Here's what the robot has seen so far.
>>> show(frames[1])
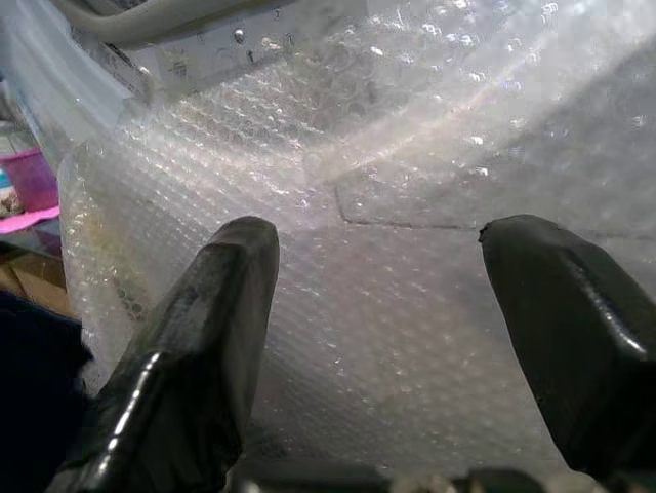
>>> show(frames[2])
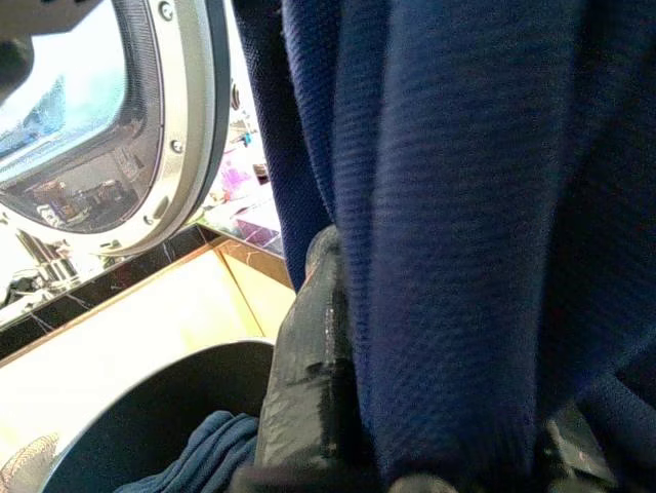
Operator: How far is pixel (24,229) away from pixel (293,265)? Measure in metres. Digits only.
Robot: 0.401
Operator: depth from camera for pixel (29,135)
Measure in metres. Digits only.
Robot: 0.305
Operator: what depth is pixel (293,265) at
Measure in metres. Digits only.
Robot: 0.110
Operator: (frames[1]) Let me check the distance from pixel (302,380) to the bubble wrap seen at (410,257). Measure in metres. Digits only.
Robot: 0.110
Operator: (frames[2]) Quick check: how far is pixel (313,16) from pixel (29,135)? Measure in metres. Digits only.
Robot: 0.332
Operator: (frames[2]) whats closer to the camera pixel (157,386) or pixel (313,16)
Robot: pixel (313,16)
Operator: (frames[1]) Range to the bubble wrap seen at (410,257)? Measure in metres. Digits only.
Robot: 0.147
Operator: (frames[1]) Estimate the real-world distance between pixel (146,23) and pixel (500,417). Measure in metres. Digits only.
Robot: 0.252
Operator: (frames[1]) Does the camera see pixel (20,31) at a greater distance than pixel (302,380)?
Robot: yes
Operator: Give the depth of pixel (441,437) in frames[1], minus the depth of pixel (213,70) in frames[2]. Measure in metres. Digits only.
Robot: -0.087
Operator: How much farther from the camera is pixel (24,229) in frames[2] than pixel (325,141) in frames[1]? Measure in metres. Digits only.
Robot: 0.245
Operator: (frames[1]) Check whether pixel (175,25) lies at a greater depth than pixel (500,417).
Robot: yes
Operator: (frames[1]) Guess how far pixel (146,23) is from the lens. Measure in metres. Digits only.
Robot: 0.216
